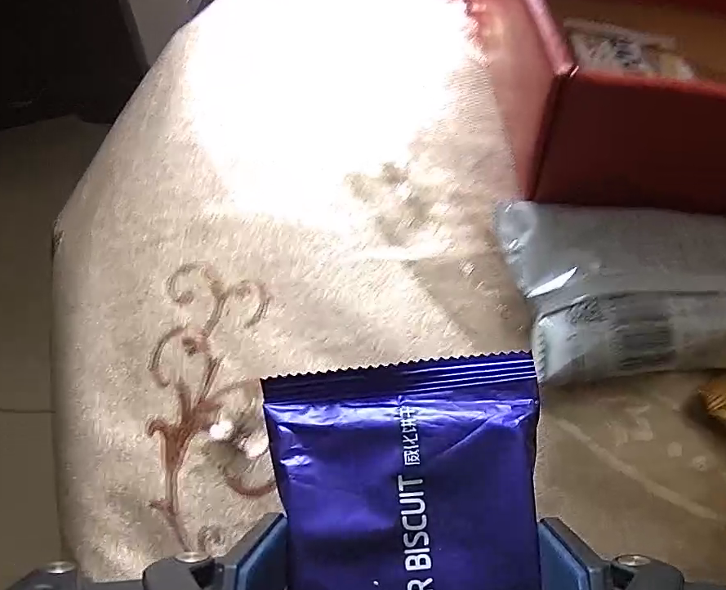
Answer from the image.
Does the camera see the surface at column 64, row 237 at a greater distance than the surface at column 452, row 320?
=> Yes.
i need the depth for the surface at column 128, row 381
(Unit: centimeters) Just the number.
=> 18.6
In this picture, how far from the camera is the surface at column 58, row 113? (Unit: centimeters) Just the number.
=> 48.6
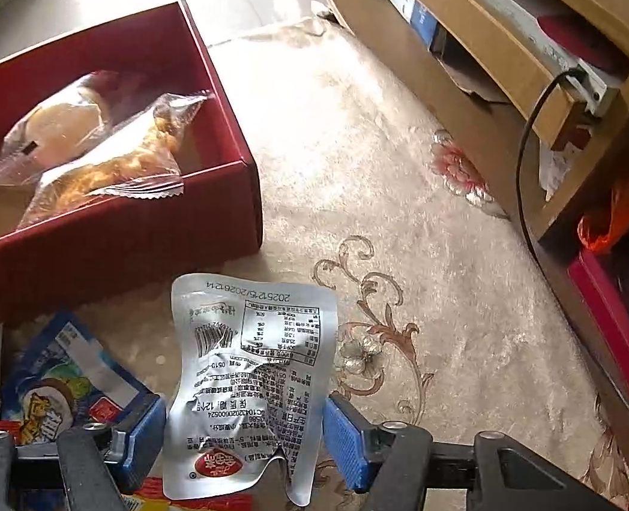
Does the camera see the surface at column 156, row 505 at a greater distance than the surface at column 185, row 246?
=> No.
i need the depth for the surface at column 389, row 407
(Unit: centimeters) Just the number.
=> 19.5
In this picture, how far from the camera is the surface at column 424, row 211? (Unit: centimeters) Just the number.
=> 25.2
